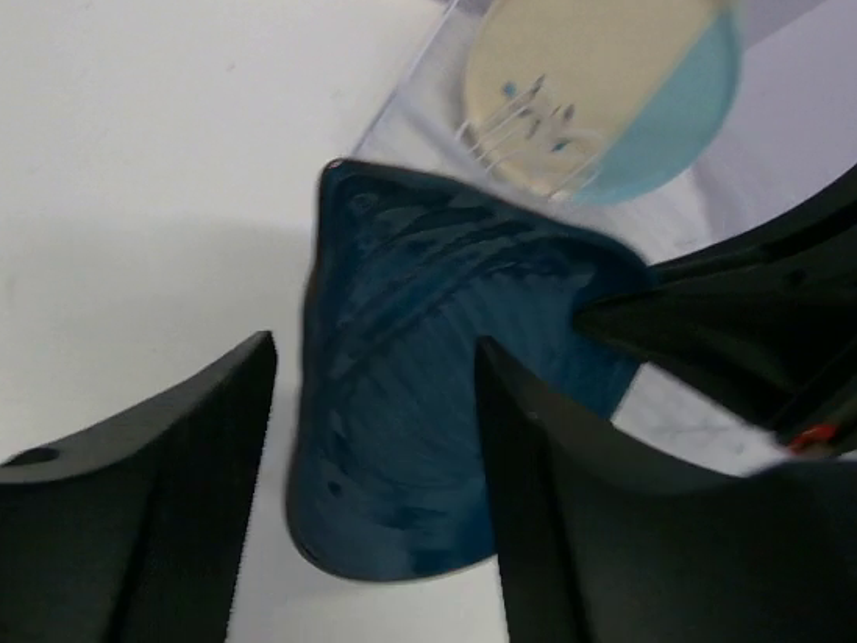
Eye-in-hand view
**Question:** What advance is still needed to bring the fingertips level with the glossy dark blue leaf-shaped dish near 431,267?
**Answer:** About 1.6 inches, forward only.

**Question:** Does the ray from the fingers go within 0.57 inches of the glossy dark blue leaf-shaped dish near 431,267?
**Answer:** No.

